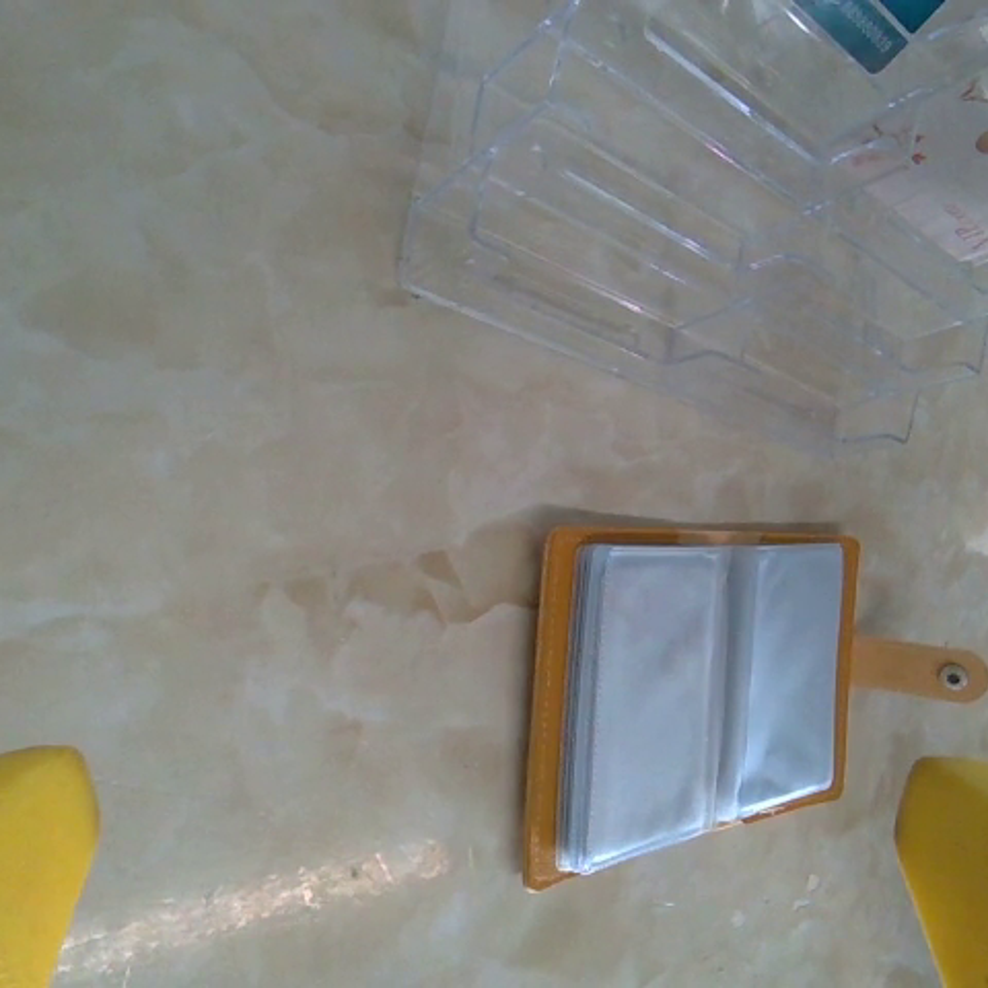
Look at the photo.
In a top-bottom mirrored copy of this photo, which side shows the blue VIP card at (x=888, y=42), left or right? right
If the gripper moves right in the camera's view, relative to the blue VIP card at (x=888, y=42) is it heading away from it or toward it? toward it
